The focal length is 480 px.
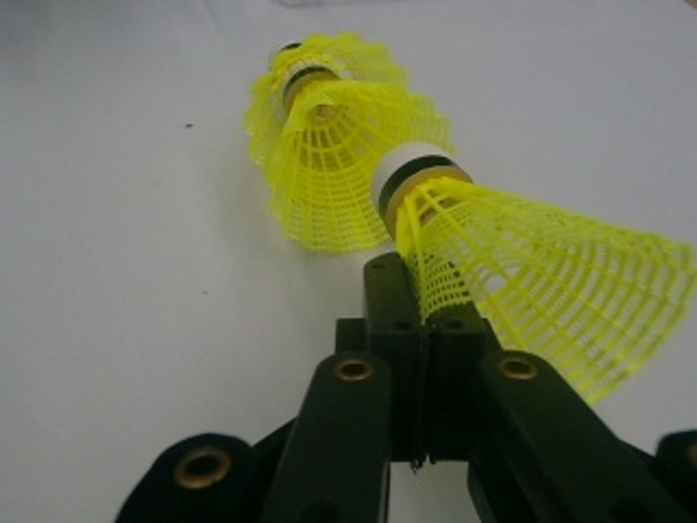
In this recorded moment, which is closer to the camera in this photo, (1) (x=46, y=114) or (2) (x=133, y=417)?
(2) (x=133, y=417)

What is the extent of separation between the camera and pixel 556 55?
287mm

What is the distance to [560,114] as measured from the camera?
9.85 inches

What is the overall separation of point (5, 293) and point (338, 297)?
10.7 centimetres

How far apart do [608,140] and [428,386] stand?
221 millimetres

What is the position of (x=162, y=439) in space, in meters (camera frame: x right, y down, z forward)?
(-0.052, 0.050, 0.134)

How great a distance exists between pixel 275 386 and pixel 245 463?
3.59 inches

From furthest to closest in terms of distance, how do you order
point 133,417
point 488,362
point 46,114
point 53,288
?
point 46,114, point 53,288, point 133,417, point 488,362

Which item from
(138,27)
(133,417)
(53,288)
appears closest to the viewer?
(133,417)

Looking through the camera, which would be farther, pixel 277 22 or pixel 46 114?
pixel 277 22

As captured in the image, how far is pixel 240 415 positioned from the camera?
0.458 ft

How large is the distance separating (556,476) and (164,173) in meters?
0.181

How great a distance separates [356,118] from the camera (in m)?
0.186

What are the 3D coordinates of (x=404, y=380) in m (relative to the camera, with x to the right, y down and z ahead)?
(0.009, 0.020, 0.078)

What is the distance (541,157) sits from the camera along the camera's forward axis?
22.7 centimetres

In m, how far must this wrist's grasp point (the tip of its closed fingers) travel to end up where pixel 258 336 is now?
0.063

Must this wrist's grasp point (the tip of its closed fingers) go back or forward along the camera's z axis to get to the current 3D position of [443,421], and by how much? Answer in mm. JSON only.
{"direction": "back", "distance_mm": 33}

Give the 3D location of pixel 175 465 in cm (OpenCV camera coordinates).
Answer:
(-2.0, 2.4, 5.6)

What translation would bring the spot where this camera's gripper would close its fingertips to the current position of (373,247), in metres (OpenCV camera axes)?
(-0.003, -0.012, 0.070)

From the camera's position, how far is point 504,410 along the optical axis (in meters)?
0.062

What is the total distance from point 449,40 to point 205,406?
24.8cm

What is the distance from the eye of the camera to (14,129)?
19.6cm

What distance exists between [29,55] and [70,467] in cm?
19.5

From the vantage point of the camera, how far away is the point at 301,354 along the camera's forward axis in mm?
153

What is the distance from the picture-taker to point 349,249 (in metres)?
0.179

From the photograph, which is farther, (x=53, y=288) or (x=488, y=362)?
(x=53, y=288)

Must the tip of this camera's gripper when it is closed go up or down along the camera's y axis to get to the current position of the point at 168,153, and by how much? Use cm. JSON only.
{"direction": "up", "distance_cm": 5.1}
